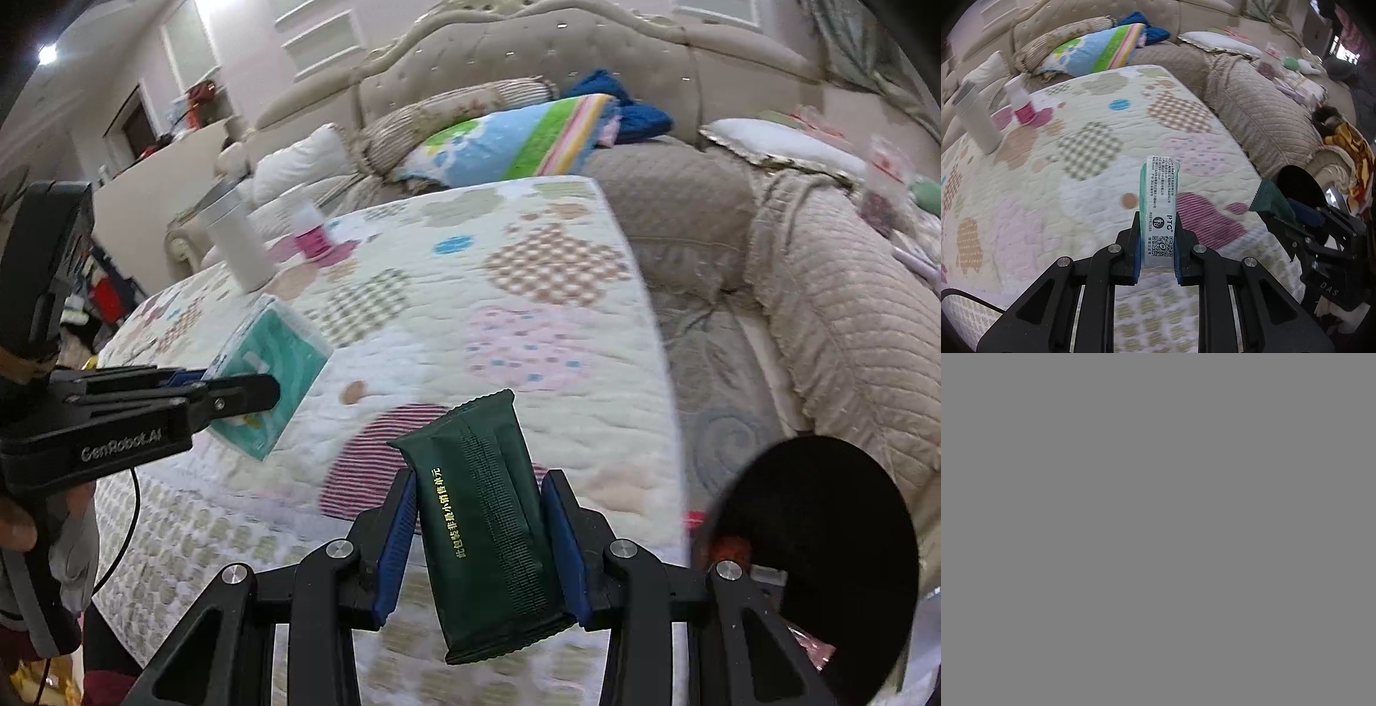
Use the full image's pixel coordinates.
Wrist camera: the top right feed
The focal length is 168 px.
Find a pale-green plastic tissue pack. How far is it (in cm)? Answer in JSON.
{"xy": [1160, 206], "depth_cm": 9.5}
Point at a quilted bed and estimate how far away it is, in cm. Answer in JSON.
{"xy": [1050, 174], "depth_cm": 21.3}
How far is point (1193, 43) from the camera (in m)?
1.051
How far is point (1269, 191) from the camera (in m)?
0.137
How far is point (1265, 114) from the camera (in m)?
0.658
